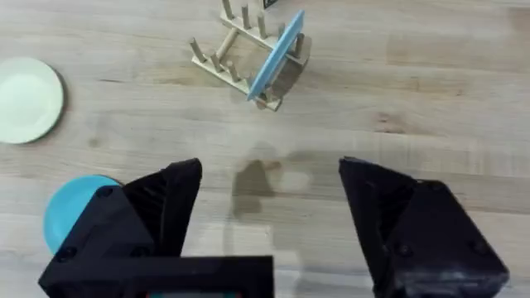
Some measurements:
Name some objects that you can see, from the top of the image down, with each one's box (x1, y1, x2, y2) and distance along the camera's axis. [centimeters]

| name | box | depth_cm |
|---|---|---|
| blue plate | [247, 11, 305, 100] | 29.0 |
| white plate | [0, 57, 64, 144] | 40.1 |
| blue plate | [44, 175, 119, 253] | 38.1 |

